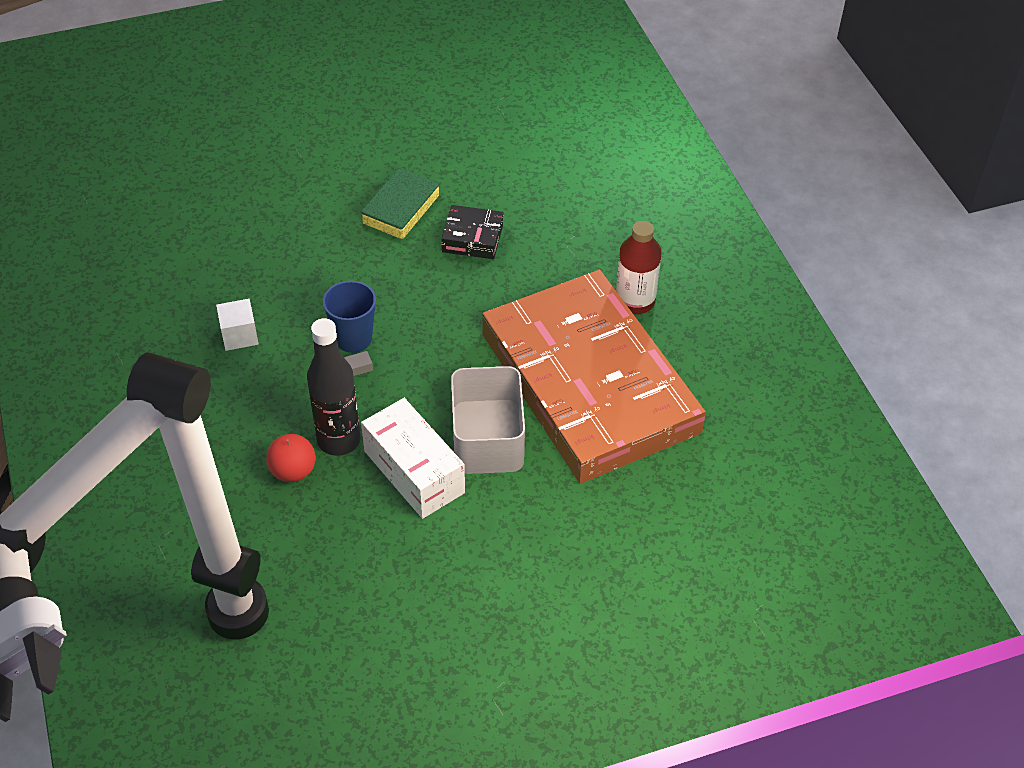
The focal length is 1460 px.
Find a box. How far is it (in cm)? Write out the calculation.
Position in the image: (593, 375)
Edge pixels: (532, 411), (648, 336)
Size in pixels = sqrt((648 - 532)^2 + (411 - 336)^2) = 138 px
True size: about 20.1 cm
Depth = focal length * true size / size in pixels = 1460 * 20.1 / 138 = 212.7 cm
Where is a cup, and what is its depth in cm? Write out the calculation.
Position in the image: (351, 314)
Edge pixels: (349, 281), (349, 352)
Size in pixels = 352 - 281 = 71 px
True size: about 10.1 cm
Depth = focal length * true size / size in pixels = 1460 * 10.1 / 71 = 207.7 cm
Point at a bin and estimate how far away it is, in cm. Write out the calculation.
Position in the image: (488, 419)
Edge pixels: (486, 367), (490, 472)
Size in pixels = sqrt((490 - 486)^2 + (472 - 367)^2) = 105 px
True size: about 14.7 cm
Depth = focal length * true size / size in pixels = 1460 * 14.7 / 105 = 204.4 cm
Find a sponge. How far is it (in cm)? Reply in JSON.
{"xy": [400, 203], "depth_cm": 226.7}
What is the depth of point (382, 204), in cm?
226.5
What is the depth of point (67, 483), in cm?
146.0
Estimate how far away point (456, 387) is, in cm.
201.9
